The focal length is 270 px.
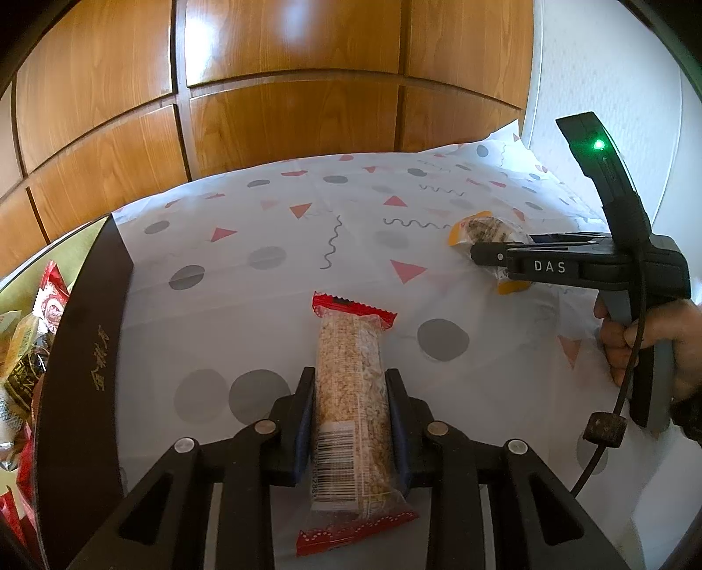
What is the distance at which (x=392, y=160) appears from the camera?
398mm

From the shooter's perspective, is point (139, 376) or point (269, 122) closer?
point (139, 376)

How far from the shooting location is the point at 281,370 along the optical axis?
0.125m

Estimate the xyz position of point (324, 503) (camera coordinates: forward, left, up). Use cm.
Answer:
(6.9, 0.8, -6.3)

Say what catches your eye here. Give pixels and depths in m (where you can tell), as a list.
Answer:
- long cereal bar [351, 373]: 0.101 m
- dark brown box [83, 333]
- white wall [605, 65]
- yellow packet [482, 230]: 0.187 m

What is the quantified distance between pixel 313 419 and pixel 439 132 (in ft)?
1.870

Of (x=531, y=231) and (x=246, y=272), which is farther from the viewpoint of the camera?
(x=531, y=231)

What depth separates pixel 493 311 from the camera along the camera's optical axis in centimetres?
15.8

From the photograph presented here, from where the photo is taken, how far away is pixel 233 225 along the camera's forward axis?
0.755ft

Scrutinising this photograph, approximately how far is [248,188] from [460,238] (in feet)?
0.825

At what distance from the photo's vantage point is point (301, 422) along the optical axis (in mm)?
80

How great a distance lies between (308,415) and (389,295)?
0.099 meters

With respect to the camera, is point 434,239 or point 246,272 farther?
point 434,239

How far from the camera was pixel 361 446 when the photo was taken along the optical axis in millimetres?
79

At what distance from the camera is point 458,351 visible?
0.136 metres

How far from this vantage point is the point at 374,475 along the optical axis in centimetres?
7.3

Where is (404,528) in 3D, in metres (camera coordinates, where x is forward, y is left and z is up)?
(0.075, -0.021, -0.084)

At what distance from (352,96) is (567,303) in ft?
1.439
